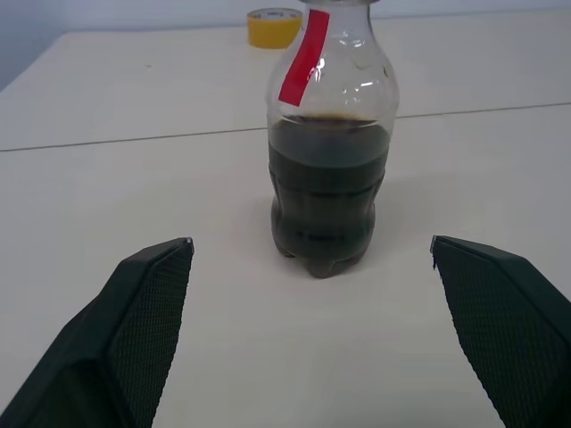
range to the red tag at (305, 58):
6 in
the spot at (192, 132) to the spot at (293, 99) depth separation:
8 in
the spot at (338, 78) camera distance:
6 in
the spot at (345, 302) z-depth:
8 in
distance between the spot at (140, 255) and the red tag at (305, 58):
5 in
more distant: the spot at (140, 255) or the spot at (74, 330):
the spot at (140, 255)
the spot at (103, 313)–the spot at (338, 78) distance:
5 in
